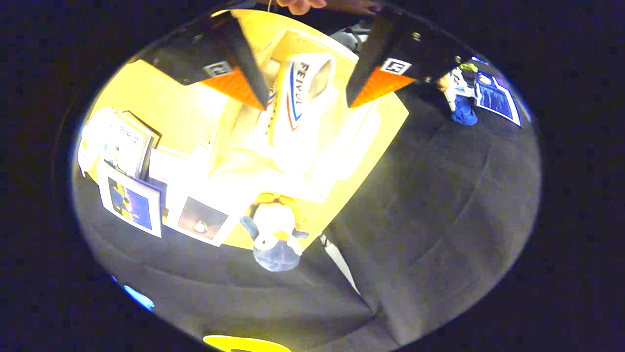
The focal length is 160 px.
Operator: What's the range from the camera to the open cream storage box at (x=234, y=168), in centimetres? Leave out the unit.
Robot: 23.9
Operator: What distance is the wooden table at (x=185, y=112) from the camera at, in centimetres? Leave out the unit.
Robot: 25.8
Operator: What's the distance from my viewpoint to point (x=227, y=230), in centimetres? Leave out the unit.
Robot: 35.9
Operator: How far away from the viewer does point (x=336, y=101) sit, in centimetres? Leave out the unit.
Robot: 32.4
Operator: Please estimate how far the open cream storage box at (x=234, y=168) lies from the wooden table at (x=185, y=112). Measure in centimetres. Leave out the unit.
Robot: 21.0
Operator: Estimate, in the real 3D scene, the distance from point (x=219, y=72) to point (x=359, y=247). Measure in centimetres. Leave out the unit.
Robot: 95.4
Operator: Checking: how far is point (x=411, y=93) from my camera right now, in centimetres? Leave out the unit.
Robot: 87.9
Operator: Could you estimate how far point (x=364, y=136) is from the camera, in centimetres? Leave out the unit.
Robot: 43.5
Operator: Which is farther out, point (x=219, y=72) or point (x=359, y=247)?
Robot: point (x=359, y=247)
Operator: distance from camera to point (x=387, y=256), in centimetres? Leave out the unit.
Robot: 60.4
